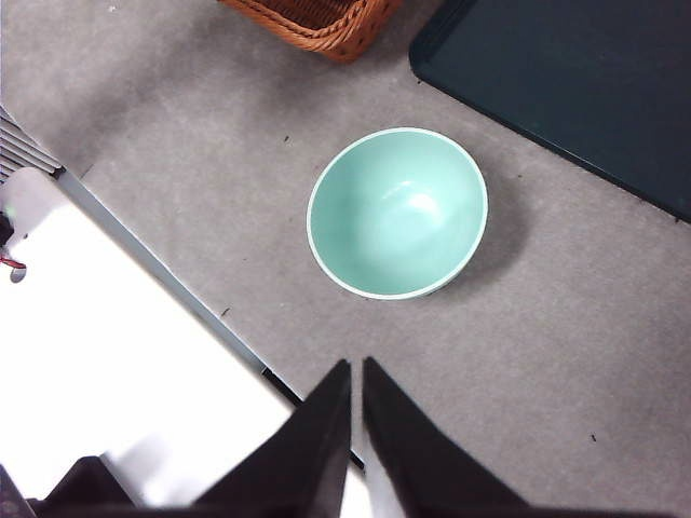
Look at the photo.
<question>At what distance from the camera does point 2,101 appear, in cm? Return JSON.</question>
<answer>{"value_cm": 55.9}</answer>
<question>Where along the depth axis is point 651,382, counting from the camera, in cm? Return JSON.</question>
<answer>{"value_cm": 29.5}</answer>
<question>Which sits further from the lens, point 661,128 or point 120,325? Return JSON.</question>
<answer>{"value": "point 120,325"}</answer>
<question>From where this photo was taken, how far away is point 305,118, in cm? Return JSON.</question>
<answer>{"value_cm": 42.8}</answer>
